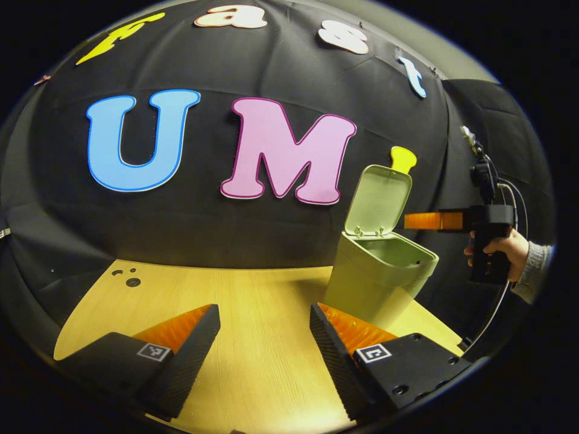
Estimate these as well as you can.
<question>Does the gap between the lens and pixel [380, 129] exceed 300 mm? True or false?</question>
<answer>True</answer>
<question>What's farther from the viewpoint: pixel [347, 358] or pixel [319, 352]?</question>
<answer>pixel [319, 352]</answer>
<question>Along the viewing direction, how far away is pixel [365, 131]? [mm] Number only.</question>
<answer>524</answer>
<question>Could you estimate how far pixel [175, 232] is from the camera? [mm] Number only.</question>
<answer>481</answer>
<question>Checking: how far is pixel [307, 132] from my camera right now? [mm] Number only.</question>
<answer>471</answer>
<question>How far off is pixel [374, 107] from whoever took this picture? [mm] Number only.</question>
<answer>500</answer>
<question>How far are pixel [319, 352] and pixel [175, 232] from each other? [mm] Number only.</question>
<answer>532</answer>
